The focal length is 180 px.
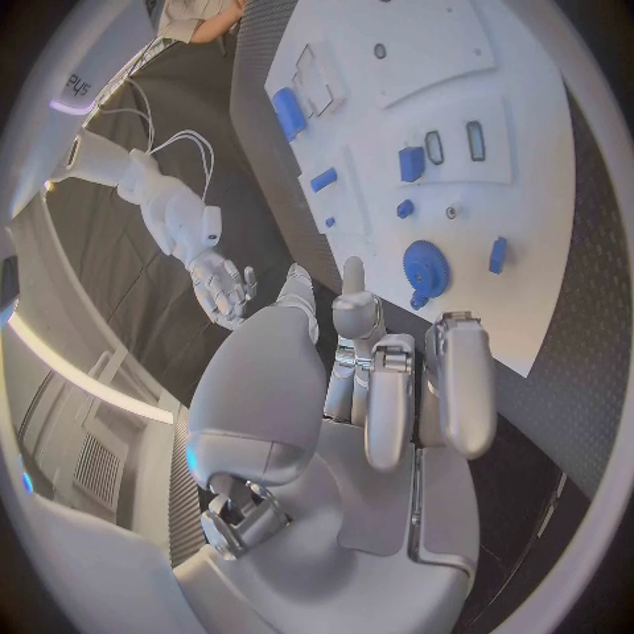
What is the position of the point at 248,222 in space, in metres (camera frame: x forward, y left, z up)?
(0.980, 0.425, 0.459)

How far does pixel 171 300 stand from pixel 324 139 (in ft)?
3.362

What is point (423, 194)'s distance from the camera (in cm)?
14.7

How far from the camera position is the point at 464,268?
15.0 cm

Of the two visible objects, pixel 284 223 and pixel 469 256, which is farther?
pixel 284 223

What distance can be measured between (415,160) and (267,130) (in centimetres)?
36.2

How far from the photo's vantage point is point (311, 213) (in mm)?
391

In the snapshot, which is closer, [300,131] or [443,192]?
[443,192]

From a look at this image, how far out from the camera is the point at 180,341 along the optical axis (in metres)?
0.867

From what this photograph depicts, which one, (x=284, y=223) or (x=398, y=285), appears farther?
(x=284, y=223)

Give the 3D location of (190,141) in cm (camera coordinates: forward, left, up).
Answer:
(63.3, 68.4, 74.8)

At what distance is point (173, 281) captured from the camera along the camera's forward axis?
0.785 meters

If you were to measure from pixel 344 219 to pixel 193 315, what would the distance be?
981 mm

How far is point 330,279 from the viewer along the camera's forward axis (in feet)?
1.703

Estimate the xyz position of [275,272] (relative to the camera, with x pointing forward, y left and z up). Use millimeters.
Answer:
(1158, 294, 240)

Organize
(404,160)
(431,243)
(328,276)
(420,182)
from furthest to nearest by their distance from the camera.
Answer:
(328,276) > (431,243) > (420,182) > (404,160)

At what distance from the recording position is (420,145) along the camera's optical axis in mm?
113

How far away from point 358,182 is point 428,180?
0.102 metres

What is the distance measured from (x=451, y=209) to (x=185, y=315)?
1.145 meters

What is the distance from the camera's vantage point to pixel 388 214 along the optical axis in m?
0.204

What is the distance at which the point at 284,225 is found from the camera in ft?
1.924

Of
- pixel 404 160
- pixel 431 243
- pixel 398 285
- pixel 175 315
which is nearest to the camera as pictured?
pixel 404 160

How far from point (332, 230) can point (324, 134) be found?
14.0 centimetres
